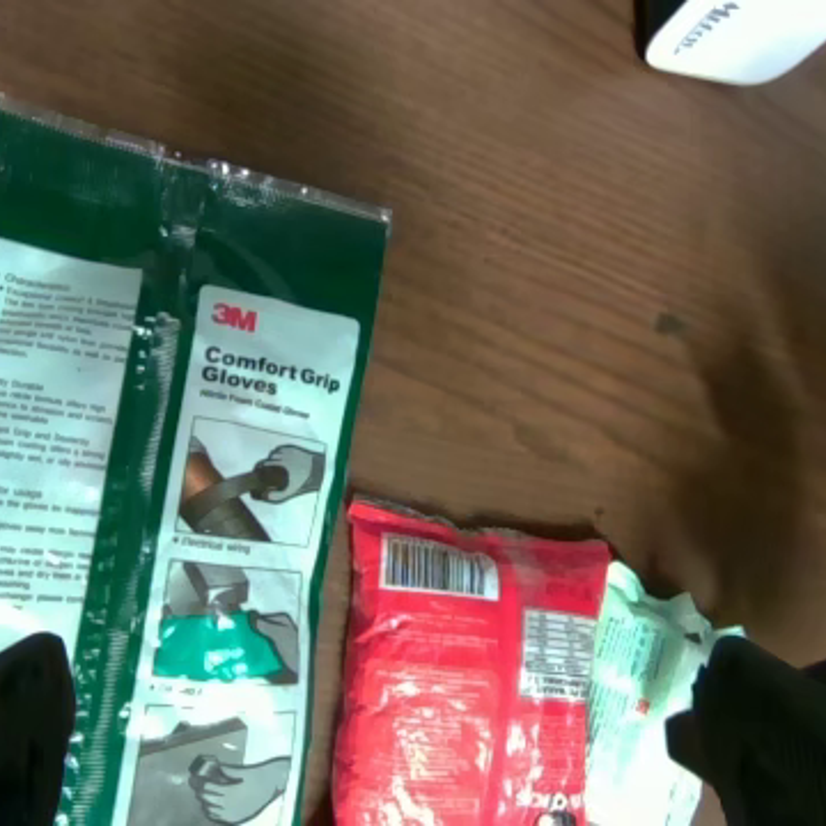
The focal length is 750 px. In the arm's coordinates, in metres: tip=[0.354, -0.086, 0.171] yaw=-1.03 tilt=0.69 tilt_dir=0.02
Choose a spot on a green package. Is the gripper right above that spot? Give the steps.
Green package: at (168, 297)
Spot straight below the gripper: (182, 575)
Gap right in the image ≈ -0.009 m
Gap up in the image ≈ 0.093 m
Image right, in the arm's axes = (cos(yaw), sin(yaw)) = (cos(-1.03), sin(-1.03)) = (0.515, -0.857)
Image up, in the arm's axes = (-sin(yaw), cos(yaw)) = (0.857, 0.515)
Move = gap right · image right + gap up · image up = -0.009 · (0.515, -0.857) + 0.093 · (0.857, 0.515) = (0.075, 0.056) m
Target = tip + move = (0.354, -0.086) + (0.075, 0.056) = (0.429, -0.030) m
Distance to move = √(0.075² + 0.056²) = 0.094 m
Lined up (within 0.02 m)? 0.094 ≥ 0.02, so no
